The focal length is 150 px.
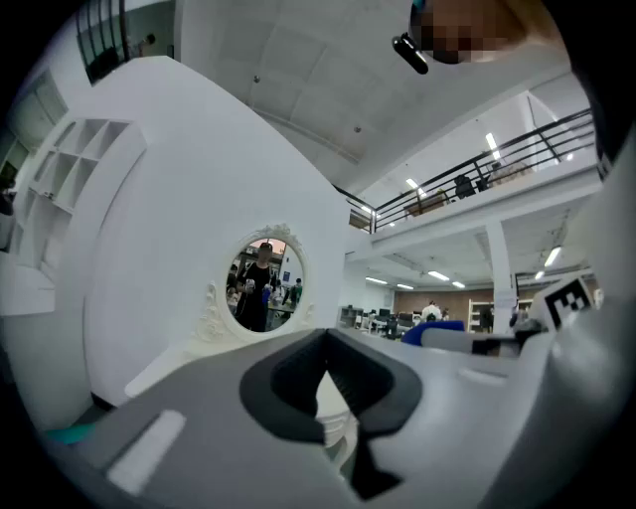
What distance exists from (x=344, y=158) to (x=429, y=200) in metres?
3.21

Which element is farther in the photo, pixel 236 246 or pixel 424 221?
pixel 424 221

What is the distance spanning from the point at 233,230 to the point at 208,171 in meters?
0.45

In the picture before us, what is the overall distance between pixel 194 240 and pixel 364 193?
17.472ft

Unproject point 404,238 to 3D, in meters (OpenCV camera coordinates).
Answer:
(1.618, -0.331, 2.727)

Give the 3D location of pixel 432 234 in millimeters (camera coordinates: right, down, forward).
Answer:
(1920, -363, 2265)

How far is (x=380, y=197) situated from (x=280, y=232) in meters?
5.31

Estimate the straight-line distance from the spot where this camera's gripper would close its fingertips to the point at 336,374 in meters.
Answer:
0.04

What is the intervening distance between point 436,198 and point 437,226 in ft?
2.49

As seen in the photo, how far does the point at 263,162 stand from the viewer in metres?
0.94

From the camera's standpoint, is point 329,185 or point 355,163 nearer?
point 329,185

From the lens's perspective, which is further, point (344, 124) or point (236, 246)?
point (344, 124)

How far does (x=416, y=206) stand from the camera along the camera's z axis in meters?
2.83

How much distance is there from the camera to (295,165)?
3.521ft

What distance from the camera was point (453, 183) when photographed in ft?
8.05

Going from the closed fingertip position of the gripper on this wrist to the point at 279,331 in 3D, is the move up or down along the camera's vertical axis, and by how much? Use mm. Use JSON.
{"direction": "down", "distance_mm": 408}

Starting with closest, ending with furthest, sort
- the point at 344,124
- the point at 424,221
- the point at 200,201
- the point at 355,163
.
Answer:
the point at 200,201
the point at 424,221
the point at 344,124
the point at 355,163

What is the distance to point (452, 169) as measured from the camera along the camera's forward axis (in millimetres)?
2195

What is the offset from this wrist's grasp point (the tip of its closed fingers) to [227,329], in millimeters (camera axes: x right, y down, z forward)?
(-508, 338, 551)

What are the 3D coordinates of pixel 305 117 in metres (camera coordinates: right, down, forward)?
(-0.496, -4.006, 3.463)

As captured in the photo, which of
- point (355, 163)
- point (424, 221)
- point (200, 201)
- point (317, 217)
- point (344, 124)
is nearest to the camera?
point (200, 201)

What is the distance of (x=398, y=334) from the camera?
4.48 meters

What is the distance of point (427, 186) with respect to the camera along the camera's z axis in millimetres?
2762

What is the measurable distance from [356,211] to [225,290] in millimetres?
3484

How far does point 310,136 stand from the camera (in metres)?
3.93

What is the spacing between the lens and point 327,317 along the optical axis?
96.6cm

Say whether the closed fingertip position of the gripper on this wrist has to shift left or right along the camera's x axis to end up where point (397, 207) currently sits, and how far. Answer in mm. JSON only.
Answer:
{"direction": "right", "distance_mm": 1856}
